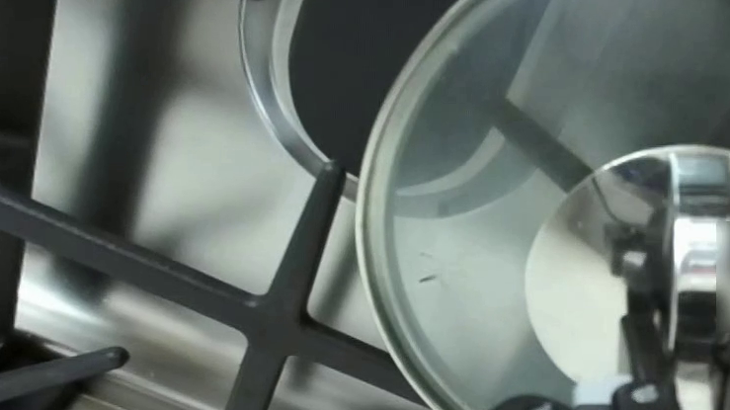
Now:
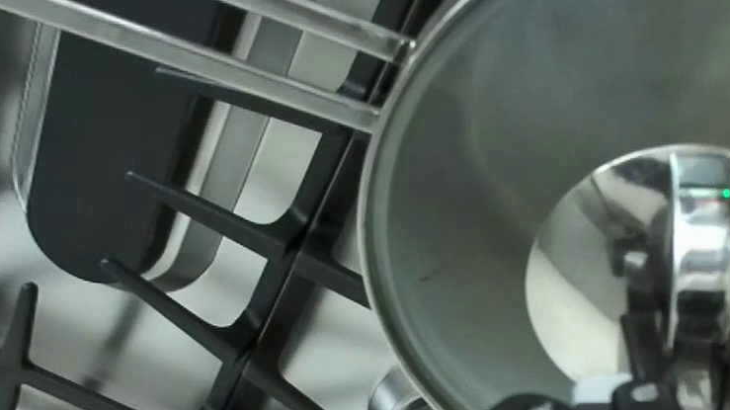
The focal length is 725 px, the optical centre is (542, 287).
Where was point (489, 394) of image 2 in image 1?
moved
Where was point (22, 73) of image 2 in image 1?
out of view
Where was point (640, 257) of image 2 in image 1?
moved
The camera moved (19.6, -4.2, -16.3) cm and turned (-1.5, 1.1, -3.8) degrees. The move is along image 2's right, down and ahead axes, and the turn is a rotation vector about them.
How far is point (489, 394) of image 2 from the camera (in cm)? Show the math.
Match in image 1: it moved, so can't triangulate
Estimated depth: about 19.8 cm
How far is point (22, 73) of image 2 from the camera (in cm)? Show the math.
Match in image 1: out of view, so can't triangulate
Estimated depth: about 34.9 cm
